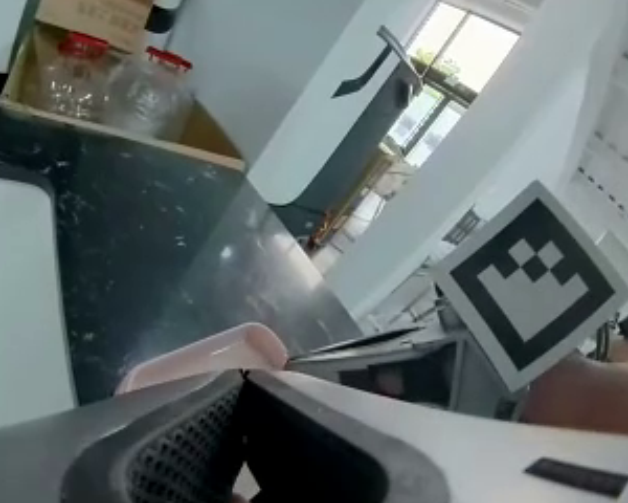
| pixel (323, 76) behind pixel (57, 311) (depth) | 55cm |
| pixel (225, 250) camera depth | 30cm |
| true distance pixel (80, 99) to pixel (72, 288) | 76cm |
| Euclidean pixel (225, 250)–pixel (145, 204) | 9cm |
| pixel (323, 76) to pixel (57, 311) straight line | 74cm |
